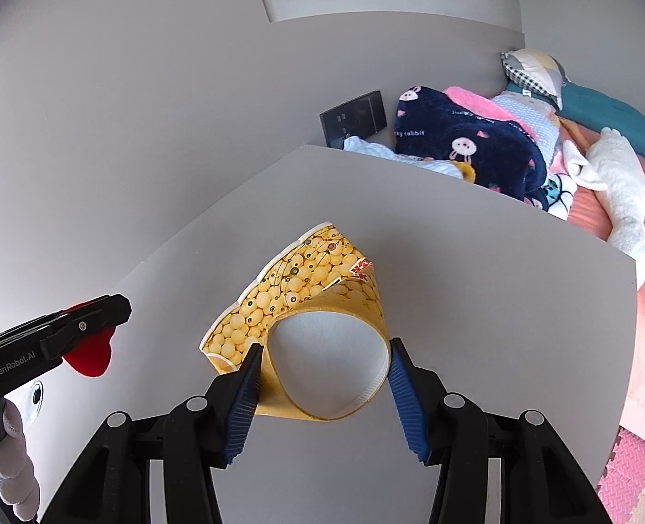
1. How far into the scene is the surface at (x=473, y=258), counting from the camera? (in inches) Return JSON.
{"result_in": 8.3}
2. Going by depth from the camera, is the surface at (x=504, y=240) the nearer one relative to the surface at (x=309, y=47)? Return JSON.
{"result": true}
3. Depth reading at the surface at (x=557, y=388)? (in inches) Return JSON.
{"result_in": 4.8}
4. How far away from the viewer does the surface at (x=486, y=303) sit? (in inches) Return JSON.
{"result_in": 7.2}
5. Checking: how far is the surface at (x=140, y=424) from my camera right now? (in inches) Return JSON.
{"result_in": 2.5}
